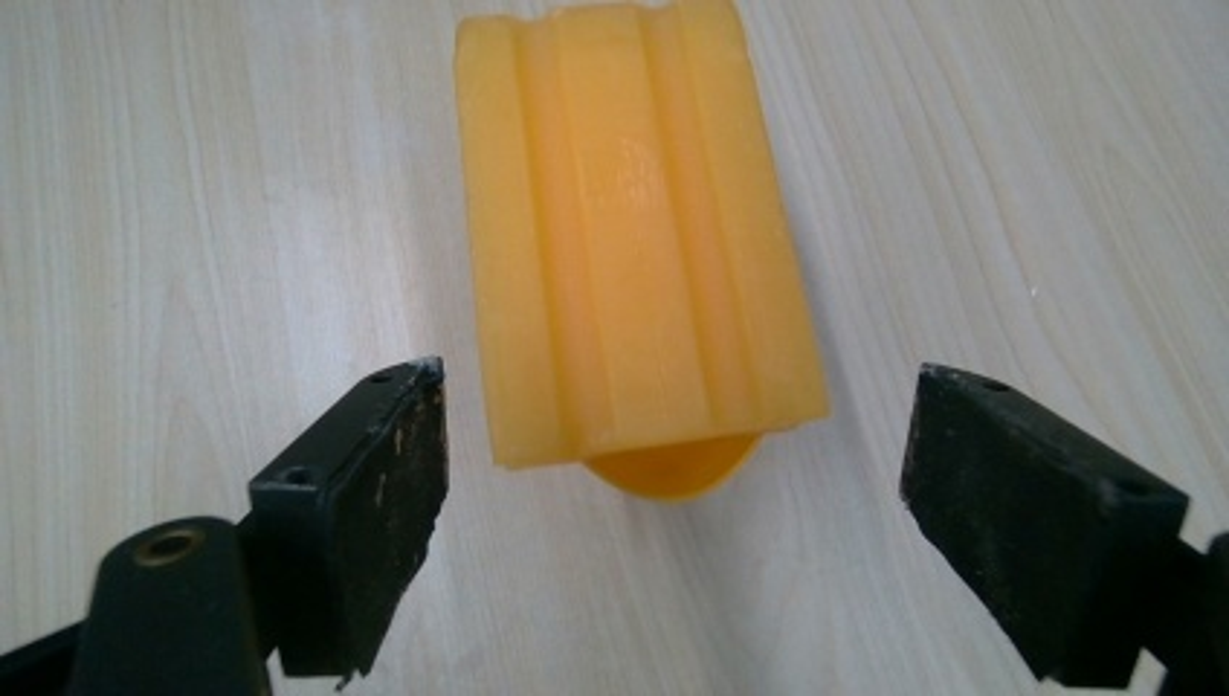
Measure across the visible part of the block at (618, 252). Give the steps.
True size ≈ 7.0 cm
Edge pixels: (473, 269), (790, 234)
Apparent size = √((790 - 473)² + (269 - 234)²) = 319 px
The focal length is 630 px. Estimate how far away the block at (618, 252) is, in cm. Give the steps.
Depth = focal length × true size / apparent size = 630 × 7.0 / 319 = 13.8 cm
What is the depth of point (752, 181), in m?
0.143
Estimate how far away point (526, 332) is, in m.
0.133
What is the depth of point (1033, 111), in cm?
24.6
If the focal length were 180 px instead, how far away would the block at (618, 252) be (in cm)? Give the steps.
Depth = focal length × true size / apparent size = 180 × 7.0 / 319 = 3.9 cm
